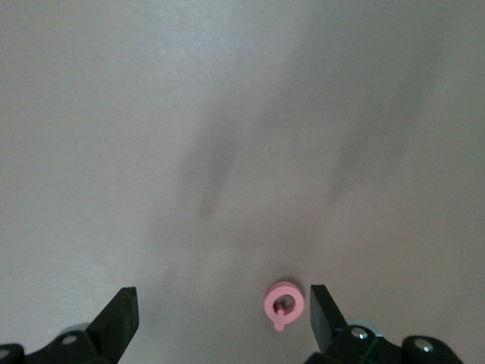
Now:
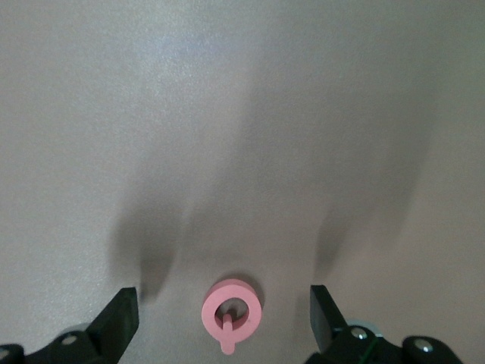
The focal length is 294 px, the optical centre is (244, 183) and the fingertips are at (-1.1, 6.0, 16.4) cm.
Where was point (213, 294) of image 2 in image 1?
[273, 291]
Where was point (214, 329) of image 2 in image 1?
[272, 314]
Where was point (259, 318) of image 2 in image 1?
[302, 308]
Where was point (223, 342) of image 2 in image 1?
[276, 323]
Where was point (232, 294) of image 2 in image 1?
[285, 292]
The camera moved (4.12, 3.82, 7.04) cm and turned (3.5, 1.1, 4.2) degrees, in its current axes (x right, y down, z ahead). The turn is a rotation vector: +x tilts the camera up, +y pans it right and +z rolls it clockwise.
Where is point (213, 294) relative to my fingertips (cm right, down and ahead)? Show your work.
In image 1: (273, 291)
Lens distortion: small
Without the rotation = (273, 291) rotated by (-3.5, -1.1, -4.2) degrees = (277, 309)
Shift in x = 277 − 213 = 64 px
Pixels from centre = 277 − 244 = 33 px
Depth = (focal length × move right − pixels from centre × move ahead) ÷ shift = (294 × 4.12 − 33 × 7.04) ÷ 64 = (1211.28 − 232.32) ÷ 64 = 978.96 ÷ 64 = 15.3 cm
Right of the camera = (x − centre x) × depth ÷ focal length = (213 − 244) × 15.3 ÷ 294 = -1.6 cm
Down from the camera = (y − centre y) × depth ÷ focal length = (294 − 183) × 15.3 ÷ 294 = 5.8 cm
Offset = (right, down, depth) − fingertips = (-1.6, 5.8, 15.3) − (-1.1, 6.0, 16.4) = (-0.5, -0.2, -1.1) cm
Between the fingers? yes
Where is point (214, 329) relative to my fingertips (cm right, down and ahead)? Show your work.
In image 1: (272, 314)
Lens distortion: small
Without the rotation = (272, 314) rotated by (-3.5, -1.1, -4.2) degrees = (278, 334)
Shift in x = 278 − 214 = 64 px
Pixels from centre = 278 − 244 = 34 px
Depth = (focal length × move right − pixels from centre × move ahead) ÷ shift = (294 × 4.12 − 34 × 7.04) ÷ 64 = (1211.28 − 239.36) ÷ 64 = 971.92 ÷ 64 = 15.2 cm
Right of the camera = (x − centre x) × depth ÷ focal length = (214 − 244) × 15.2 ÷ 294 = -1.6 cm
Down from the camera = (y − centre y) × depth ÷ focal length = (329 − 183) × 15.2 ÷ 294 = 7.5 cm
Offset = (right, down, depth) − fingertips = (-1.6, 7.5, 15.2) − (-1.1, 6.0, 16.4) = (-0.5, 1.5, -1.2) cm
Between the fingers? maybe
